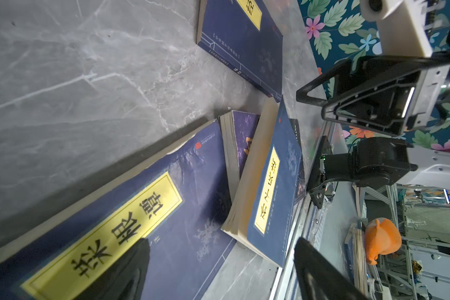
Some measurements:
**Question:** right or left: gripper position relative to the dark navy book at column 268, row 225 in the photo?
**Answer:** left

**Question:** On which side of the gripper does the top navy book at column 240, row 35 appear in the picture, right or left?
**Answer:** right

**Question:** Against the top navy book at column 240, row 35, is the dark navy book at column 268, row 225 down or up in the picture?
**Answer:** down

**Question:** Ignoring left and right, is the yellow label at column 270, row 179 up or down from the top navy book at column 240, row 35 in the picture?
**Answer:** down

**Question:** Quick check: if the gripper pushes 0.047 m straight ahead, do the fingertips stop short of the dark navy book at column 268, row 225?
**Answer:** yes

